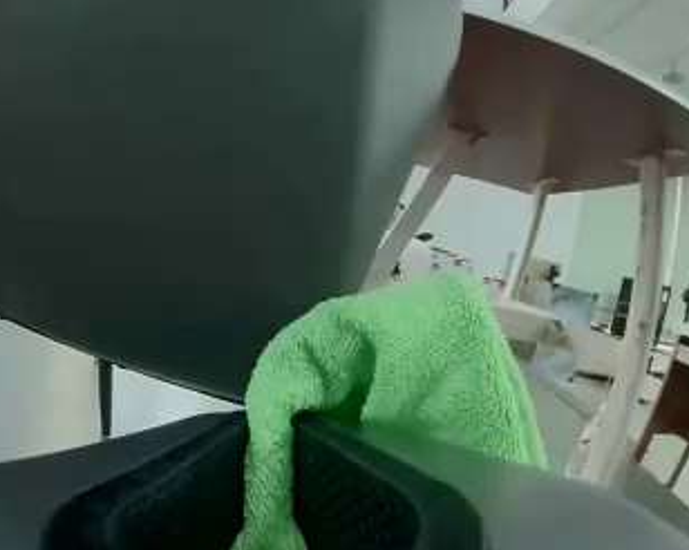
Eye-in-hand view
From the viewpoint of this shot, is the spot at pixel column 580, row 171 under 26 centimeters away? True or false?
False
Camera-to-spot at pixel column 564, row 148 range?
It's about 51.2 centimeters away.
please estimate depth for the spot at pixel column 582, row 215
331.2 centimeters.
